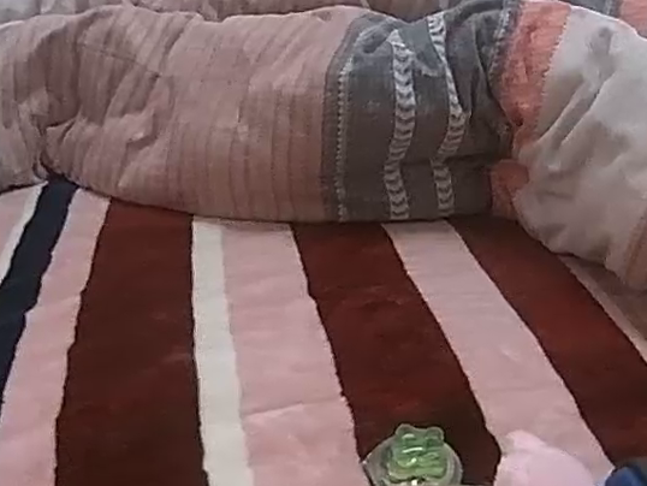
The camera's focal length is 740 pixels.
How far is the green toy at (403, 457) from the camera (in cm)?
38.2
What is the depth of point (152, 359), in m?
0.43
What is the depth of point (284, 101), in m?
0.55
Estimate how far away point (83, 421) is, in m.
0.38
